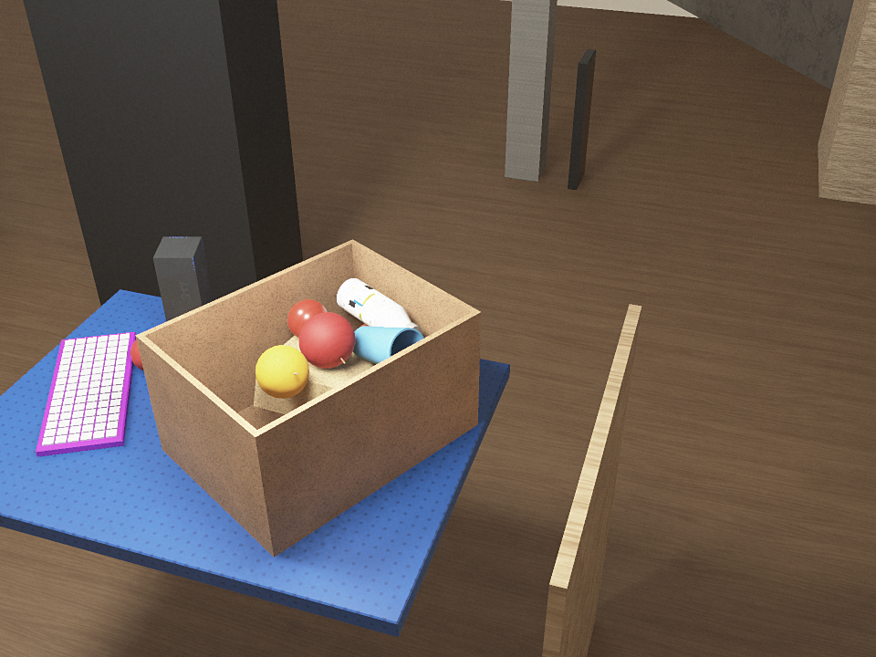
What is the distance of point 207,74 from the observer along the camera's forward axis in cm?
231.5

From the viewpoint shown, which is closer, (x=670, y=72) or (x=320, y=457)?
(x=320, y=457)

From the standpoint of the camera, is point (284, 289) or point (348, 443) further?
point (284, 289)

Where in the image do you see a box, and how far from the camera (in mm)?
(182, 275), 1561 mm

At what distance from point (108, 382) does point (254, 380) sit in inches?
10.25

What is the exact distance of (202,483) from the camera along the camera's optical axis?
1.37 m

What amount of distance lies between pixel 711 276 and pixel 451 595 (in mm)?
1554

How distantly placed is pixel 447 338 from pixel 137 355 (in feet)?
1.90

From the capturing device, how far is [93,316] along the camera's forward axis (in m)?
1.76

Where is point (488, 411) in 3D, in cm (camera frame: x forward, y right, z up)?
(152.7, 8.3, -13.6)

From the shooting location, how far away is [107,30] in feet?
7.66

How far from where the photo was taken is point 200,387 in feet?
4.03

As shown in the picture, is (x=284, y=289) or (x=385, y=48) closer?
(x=284, y=289)

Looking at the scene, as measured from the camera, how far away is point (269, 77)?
2.50 meters

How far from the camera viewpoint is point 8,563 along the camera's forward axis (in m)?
2.07

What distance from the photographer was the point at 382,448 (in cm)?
134.4

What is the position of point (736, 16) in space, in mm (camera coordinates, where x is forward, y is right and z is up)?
(5011, 1616, 1685)

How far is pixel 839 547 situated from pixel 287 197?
173.9cm
